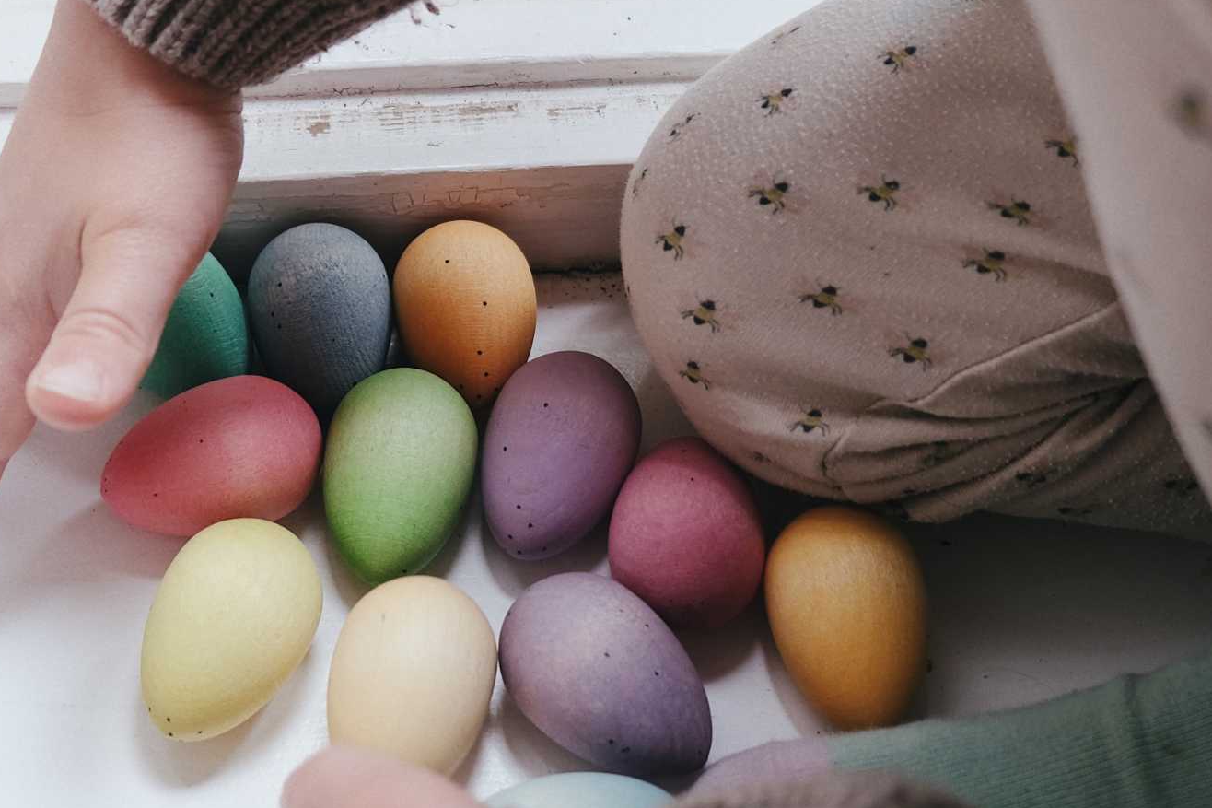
The distance from the camera to the magenta wooden egg at (215, 457) comes out to twenty inches.
Judging by eye, the yellow wooden egg at (847, 615) is twenty inches from the camera.
Comparing the spot at pixel (1155, 89) and the green sock, the more distant object is the green sock.
Seen from the camera, the spot at pixel (1098, 336) lies at a depth of twenty inches.
The spot at pixel (844, 565) has a depth from the camera of twenty inches.
